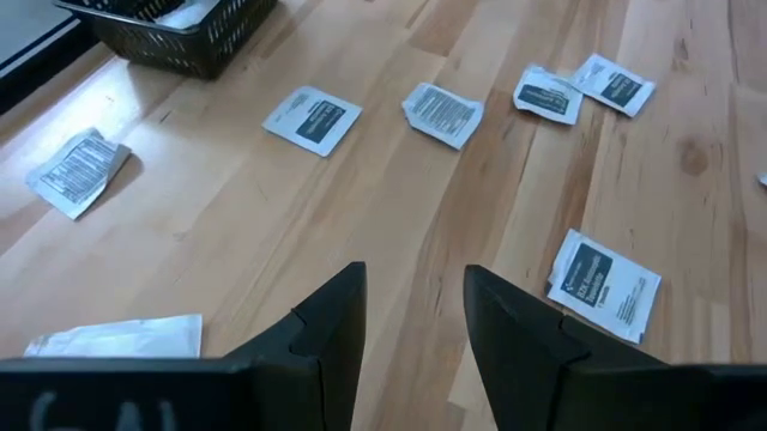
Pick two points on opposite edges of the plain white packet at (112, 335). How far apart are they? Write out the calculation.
Real size ≈ 8.5 cm
Endpoints: (43, 335), (200, 335)
Size in the image = 200 − 43 = 157 px
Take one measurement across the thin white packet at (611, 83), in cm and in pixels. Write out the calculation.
Real size ≈ 5.8 cm
Endpoints: (580, 68), (645, 101)
Size in the image = √((645 − 580)² + (101 − 68)²) = 73 px
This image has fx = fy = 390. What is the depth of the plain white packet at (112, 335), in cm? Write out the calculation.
Distance = focal length × real size / size in the image = 390 × 8.5 / 157 = 21.1 cm
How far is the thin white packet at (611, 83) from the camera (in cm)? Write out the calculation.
Distance = focal length × real size / size in the image = 390 × 5.8 / 73 = 31.0 cm
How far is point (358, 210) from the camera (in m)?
0.256
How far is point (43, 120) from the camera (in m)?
0.287
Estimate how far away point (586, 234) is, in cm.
25.1
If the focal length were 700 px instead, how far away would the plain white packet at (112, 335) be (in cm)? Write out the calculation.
Distance = focal length × real size / size in the image = 700 × 8.5 / 157 = 37.9 cm
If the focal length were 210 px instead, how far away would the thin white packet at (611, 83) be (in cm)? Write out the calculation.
Distance = focal length × real size / size in the image = 210 × 5.8 / 73 = 16.7 cm
